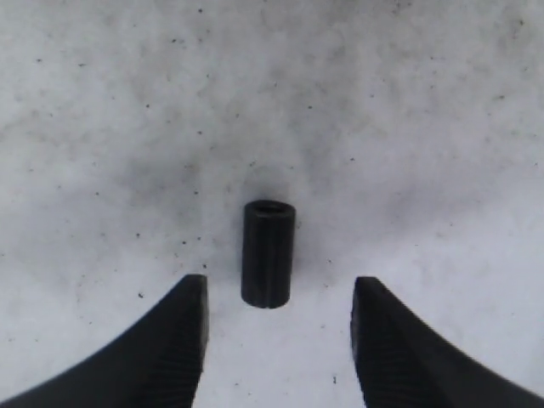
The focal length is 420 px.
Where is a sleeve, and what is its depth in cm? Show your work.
Pixel: (266, 254)
Edges: (265, 308), (270, 200)
Size in the image = sqrt((270 - 265)^2 + (308 - 200)^2) = 108 px
Physical size ≈ 3.8 cm
Distance = focal length * physical size / size in the image = 420 * 3.8 / 108 = 14.8 cm
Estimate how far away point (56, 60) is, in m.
0.126
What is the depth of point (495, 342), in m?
0.200
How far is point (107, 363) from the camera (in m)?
0.072
